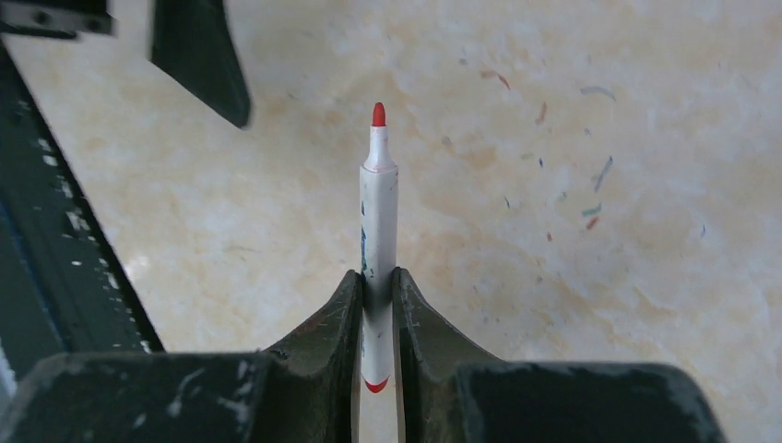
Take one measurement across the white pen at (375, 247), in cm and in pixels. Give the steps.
Real size ≈ 1.2 cm
Edges: (361, 247), (396, 247)
Apparent size = 396 − 361 = 35 px
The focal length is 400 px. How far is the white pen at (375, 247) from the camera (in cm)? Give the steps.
Distance = focal length × real size ÷ apparent size = 400 × 1.2 ÷ 35 = 13.7 cm
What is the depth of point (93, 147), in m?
0.336
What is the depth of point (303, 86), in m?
0.301
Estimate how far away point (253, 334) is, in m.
0.292
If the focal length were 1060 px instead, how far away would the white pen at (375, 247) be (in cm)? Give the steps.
Distance = focal length × real size ÷ apparent size = 1060 × 1.2 ÷ 35 = 36.3 cm
